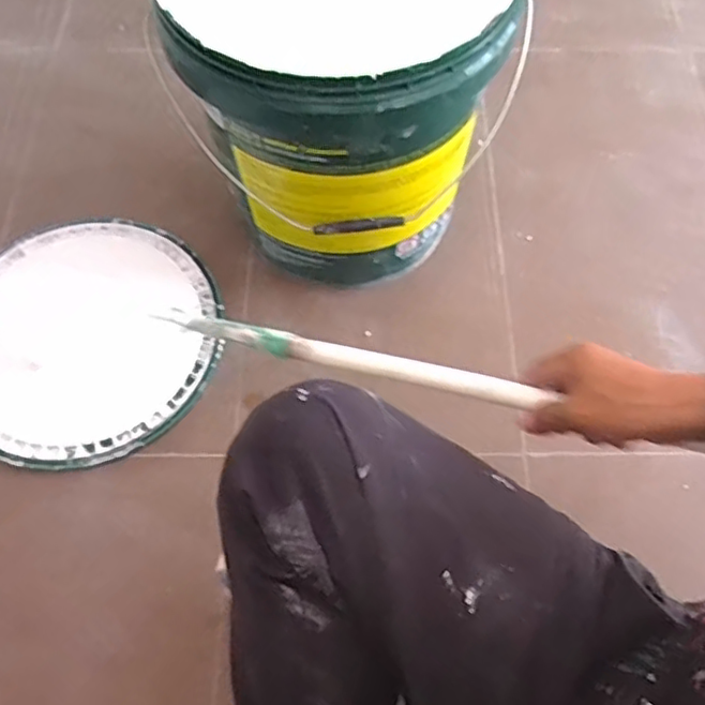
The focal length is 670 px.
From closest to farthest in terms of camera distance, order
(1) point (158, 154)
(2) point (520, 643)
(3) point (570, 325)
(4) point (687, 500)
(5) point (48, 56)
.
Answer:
1. (2) point (520, 643)
2. (4) point (687, 500)
3. (3) point (570, 325)
4. (1) point (158, 154)
5. (5) point (48, 56)

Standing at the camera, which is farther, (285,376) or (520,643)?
(285,376)

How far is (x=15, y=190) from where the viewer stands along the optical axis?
89.9cm

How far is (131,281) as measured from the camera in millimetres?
790

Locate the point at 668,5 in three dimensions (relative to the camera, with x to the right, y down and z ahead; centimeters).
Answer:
(49.9, -54.8, 105.2)

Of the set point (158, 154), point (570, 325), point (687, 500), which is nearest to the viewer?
point (687, 500)

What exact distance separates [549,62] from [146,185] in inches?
23.42

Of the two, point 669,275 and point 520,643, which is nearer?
point 520,643

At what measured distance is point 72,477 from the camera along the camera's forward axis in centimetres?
69.6

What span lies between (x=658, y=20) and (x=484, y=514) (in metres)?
0.938

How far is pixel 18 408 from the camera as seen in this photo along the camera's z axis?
0.724 m

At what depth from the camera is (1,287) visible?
0.784m

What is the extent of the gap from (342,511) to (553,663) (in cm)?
16.6

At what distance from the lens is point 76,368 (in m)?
0.740

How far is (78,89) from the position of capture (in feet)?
3.194

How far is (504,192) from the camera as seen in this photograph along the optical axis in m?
0.860

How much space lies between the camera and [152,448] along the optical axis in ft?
2.336

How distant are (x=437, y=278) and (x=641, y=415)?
1.312 feet

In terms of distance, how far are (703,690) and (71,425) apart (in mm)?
632

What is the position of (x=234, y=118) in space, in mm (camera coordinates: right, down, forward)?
(-100, -198, 567)

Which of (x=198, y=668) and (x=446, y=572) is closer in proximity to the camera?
(x=446, y=572)

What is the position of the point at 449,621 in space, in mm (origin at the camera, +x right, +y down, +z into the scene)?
(62, 173, 425)

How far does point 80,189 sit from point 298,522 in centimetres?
65.3
